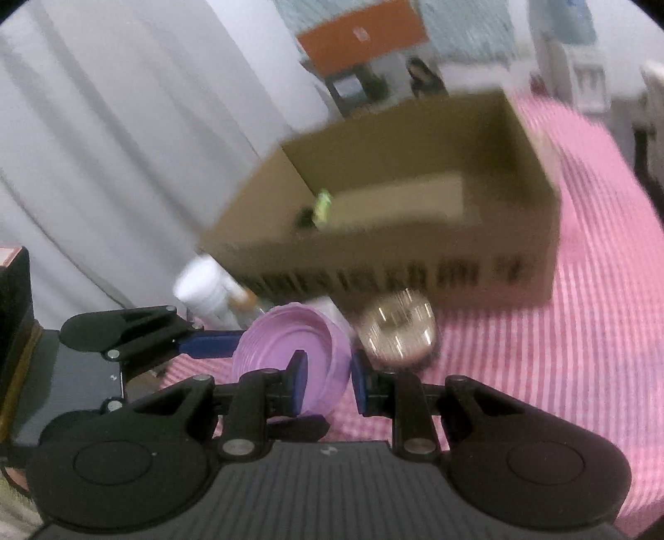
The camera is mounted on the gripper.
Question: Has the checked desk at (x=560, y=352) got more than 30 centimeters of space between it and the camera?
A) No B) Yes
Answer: A) No

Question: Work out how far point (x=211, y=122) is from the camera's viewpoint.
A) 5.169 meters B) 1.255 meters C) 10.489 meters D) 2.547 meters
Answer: B) 1.255 meters

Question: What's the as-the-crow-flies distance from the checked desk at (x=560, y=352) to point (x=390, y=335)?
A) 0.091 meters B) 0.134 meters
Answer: B) 0.134 meters

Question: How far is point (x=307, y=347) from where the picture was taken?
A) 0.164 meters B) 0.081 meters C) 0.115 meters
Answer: A) 0.164 meters

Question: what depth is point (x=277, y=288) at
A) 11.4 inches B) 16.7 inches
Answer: A) 11.4 inches

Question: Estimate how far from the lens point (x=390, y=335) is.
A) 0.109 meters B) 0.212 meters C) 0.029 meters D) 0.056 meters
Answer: B) 0.212 meters

